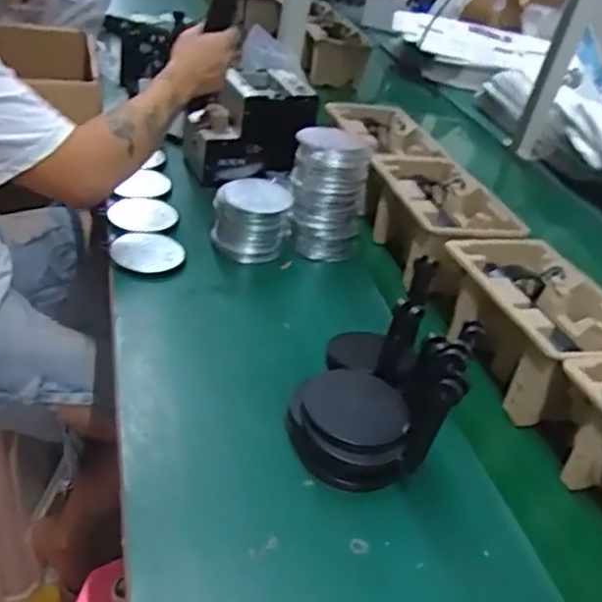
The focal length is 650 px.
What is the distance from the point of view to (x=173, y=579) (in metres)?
0.487

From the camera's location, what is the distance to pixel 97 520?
1083 mm

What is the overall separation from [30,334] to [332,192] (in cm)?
46.9

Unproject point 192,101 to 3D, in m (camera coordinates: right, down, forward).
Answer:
(-0.167, -0.303, 1.020)

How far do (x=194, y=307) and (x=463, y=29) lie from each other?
155.9cm

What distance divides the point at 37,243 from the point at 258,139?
1.500ft

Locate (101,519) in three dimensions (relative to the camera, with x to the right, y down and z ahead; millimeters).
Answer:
(-346, 378, 1084)

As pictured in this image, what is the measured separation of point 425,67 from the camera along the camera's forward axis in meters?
1.869

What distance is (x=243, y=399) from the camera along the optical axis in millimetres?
646

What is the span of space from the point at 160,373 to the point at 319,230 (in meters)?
0.349

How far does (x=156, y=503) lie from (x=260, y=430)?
0.417 feet

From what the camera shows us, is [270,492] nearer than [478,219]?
Yes

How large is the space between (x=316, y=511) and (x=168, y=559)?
0.450 feet

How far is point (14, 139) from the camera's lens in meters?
0.755

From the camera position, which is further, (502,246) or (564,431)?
(502,246)

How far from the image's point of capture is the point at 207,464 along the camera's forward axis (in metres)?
0.574

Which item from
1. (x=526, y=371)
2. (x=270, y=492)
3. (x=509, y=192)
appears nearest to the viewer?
(x=270, y=492)

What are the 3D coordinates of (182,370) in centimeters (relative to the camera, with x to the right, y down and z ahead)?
(-12.6, 7.4, 68.1)

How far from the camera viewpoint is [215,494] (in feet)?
1.793

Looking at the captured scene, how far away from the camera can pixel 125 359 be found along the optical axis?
697 mm

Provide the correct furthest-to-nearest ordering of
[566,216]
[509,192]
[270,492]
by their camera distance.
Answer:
[509,192] > [566,216] > [270,492]

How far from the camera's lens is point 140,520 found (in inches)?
20.44

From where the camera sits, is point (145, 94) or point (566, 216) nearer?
point (145, 94)
